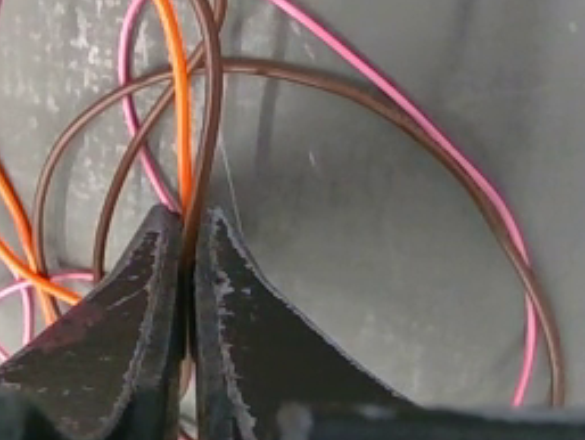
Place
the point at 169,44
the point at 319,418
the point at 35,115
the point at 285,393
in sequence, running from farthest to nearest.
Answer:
the point at 35,115, the point at 169,44, the point at 285,393, the point at 319,418

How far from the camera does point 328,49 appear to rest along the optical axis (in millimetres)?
132

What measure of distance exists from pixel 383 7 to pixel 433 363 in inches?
2.33

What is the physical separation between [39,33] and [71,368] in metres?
0.08

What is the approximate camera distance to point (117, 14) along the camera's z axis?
140 millimetres

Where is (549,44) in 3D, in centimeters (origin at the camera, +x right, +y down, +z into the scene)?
(3.5, -2.4, 12.2)

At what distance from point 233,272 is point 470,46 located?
0.05 meters

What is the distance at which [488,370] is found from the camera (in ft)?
0.49

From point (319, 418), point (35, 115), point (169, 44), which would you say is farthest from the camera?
point (35, 115)

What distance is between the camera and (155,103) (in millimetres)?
144

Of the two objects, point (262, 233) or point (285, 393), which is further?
point (262, 233)

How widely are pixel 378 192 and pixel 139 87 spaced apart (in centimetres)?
4.2

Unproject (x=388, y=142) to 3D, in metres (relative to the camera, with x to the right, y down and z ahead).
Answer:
(0.014, -0.012, 0.136)

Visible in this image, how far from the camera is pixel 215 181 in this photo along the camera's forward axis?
149 mm

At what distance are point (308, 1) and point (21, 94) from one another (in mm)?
56

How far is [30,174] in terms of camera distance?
16.0 centimetres

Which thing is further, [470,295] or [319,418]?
[470,295]

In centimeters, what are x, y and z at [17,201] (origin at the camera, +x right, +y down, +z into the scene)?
(-5.1, -0.3, 16.4)

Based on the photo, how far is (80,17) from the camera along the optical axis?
0.468 ft

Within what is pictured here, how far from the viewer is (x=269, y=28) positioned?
0.438ft

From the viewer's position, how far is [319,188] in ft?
0.47

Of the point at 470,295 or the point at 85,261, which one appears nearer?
the point at 470,295

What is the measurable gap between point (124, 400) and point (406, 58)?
73mm
